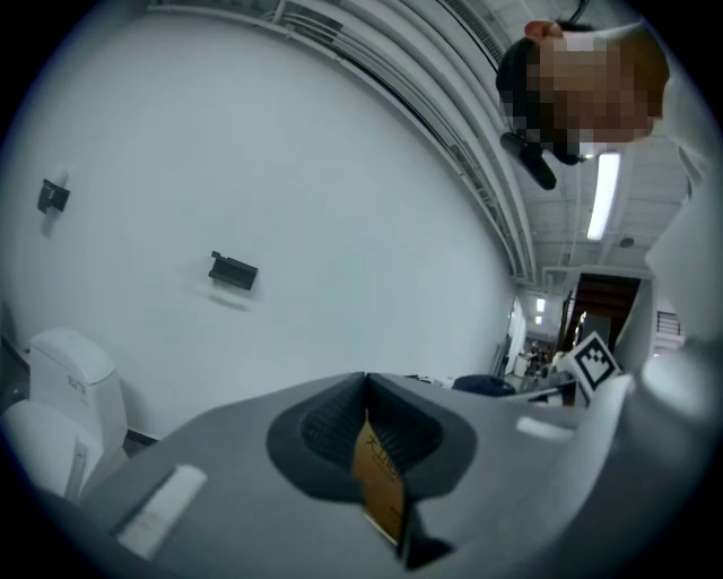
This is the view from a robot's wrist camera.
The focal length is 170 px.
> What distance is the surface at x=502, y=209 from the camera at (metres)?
approximately 1.535 m
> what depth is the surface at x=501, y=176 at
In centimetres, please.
approximately 123.6 cm
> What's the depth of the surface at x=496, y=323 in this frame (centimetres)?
approximately 253.8 cm
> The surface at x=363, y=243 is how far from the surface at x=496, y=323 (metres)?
approximately 2.965 m
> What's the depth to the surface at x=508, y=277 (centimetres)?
approximately 283.7 cm
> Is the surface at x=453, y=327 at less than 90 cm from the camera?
nope
